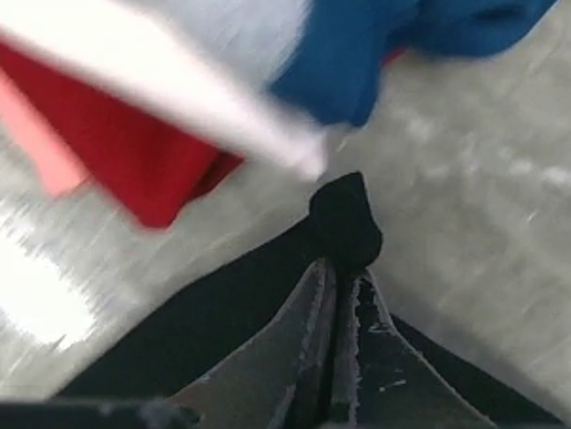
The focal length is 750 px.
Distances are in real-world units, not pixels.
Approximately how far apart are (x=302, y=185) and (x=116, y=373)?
79 millimetres

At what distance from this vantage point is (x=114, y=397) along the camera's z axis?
228 millimetres

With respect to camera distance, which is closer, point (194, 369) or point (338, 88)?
point (338, 88)

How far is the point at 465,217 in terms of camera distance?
23.3 centimetres

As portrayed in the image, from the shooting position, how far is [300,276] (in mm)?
225

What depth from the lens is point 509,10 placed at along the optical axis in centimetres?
17.4

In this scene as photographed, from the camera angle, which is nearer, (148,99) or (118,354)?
(148,99)

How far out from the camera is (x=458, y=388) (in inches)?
9.44

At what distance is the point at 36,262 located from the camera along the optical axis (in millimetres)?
230

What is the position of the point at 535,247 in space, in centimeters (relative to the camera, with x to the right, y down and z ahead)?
(8.2, 1.1, 23.6)

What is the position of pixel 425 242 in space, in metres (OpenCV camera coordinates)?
(0.045, 0.009, 0.234)

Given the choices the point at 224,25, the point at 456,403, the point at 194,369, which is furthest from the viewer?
the point at 194,369

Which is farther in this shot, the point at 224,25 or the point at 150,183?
the point at 150,183

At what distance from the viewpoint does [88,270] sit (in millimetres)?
231

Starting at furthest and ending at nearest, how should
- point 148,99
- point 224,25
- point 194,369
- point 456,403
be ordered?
1. point 194,369
2. point 148,99
3. point 224,25
4. point 456,403

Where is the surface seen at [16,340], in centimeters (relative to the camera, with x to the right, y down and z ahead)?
(-8.0, 3.8, 23.4)

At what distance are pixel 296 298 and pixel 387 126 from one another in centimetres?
11.7

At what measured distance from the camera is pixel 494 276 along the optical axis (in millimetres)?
237

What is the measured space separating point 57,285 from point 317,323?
14.2 cm

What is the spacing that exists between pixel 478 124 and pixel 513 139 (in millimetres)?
12

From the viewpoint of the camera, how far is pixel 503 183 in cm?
23.2

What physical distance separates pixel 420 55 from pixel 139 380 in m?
0.129
